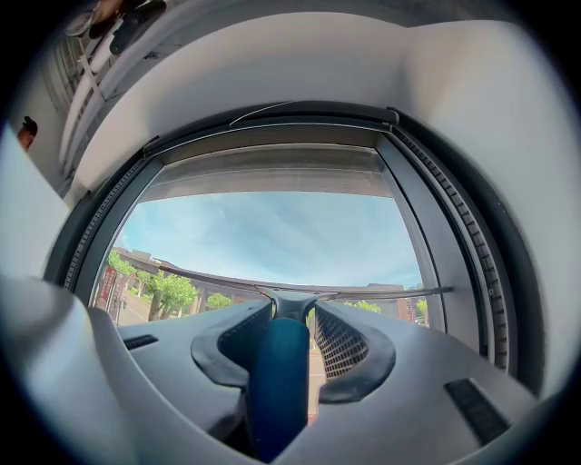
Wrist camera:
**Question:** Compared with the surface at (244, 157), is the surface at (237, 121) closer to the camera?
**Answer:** yes

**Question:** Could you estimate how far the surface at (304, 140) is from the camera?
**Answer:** 33.6 centimetres

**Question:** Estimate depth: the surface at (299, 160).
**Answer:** 38.0 centimetres

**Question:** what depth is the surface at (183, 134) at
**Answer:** 29.1 centimetres

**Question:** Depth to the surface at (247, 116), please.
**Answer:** 26.5 centimetres

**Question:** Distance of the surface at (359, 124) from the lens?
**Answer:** 24.5 centimetres

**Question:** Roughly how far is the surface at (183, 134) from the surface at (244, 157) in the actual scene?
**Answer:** 20.4 centimetres

